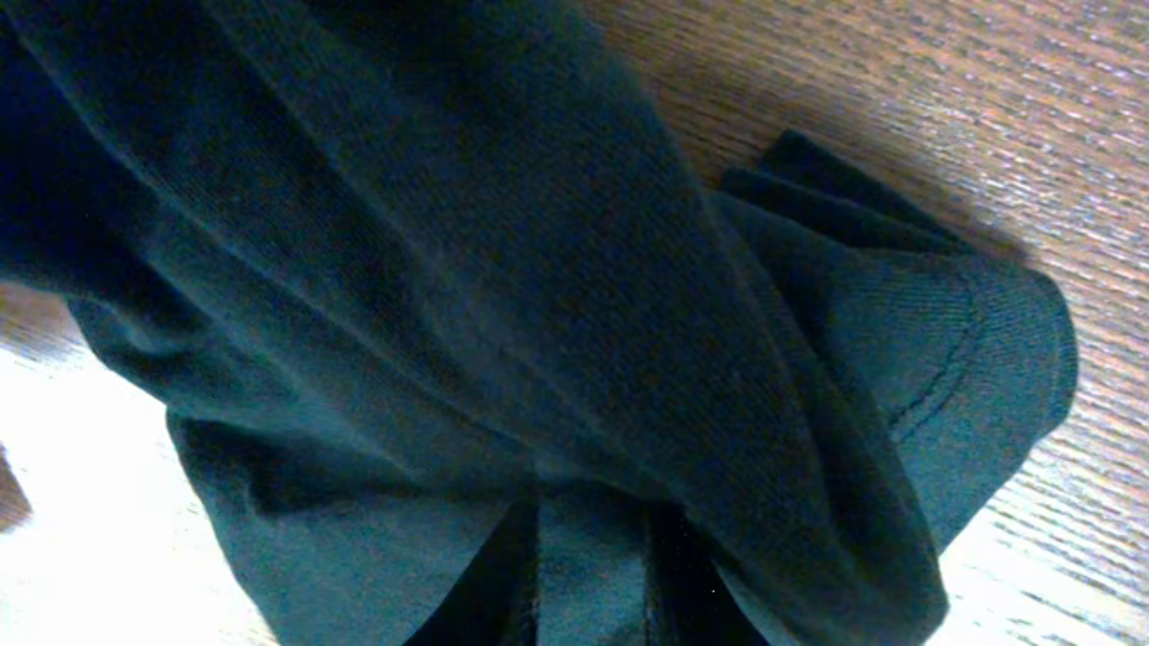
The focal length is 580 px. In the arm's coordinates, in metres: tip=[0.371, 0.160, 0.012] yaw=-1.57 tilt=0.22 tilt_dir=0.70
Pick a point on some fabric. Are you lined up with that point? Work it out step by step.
Fabric: at (593, 402)
Spot straight below the gripper: (585, 467)
Gap right in the image ≈ 0.005 m
Gap up in the image ≈ 0.029 m
Image right, in the arm's axes = (cos(yaw), sin(yaw)) = (cos(-1.57), sin(-1.57)) = (0.001, -1.000)
Image up, in the arm's axes = (-sin(yaw), cos(yaw)) = (1.000, 0.001)
Move = gap right × image right + gap up × image up = 0.005 × (0.001, -1.000) + 0.029 × (1.000, 0.001) = (0.029, -0.005) m
Goal = tip + move = (0.371, 0.160) + (0.029, -0.005) = (0.400, 0.155) m
Distance to move = √(0.029² + (-0.005)²) = 0.029 m
Lined up (within 0.02 m)? 0.029 ≥ 0.02, so no
